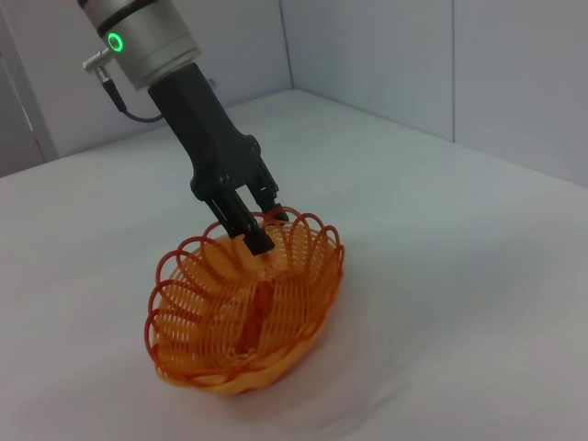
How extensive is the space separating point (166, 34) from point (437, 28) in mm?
365

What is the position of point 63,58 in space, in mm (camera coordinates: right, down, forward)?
(-325, -225, 773)

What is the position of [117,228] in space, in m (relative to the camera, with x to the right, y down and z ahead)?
(-0.193, 0.007, 0.592)

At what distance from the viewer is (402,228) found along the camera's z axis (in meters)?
0.497

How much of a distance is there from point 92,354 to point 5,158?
2.590ft

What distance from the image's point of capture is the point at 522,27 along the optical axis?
507 millimetres

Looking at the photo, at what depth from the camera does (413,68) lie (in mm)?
667

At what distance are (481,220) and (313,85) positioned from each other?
48.5 cm

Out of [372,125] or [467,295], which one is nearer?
[467,295]

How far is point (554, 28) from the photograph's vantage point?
1.573 feet

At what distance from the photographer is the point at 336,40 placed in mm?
793

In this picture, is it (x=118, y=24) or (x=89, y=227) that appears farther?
(x=89, y=227)

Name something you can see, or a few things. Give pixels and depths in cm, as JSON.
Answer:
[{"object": "grey wall", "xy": [385, 56], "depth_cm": 70.7}]

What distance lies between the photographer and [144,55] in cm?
33.8

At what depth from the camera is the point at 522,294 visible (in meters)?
0.394

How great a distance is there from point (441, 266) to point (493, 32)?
0.821 feet

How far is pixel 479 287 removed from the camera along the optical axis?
0.408 meters

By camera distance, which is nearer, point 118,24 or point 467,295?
point 118,24
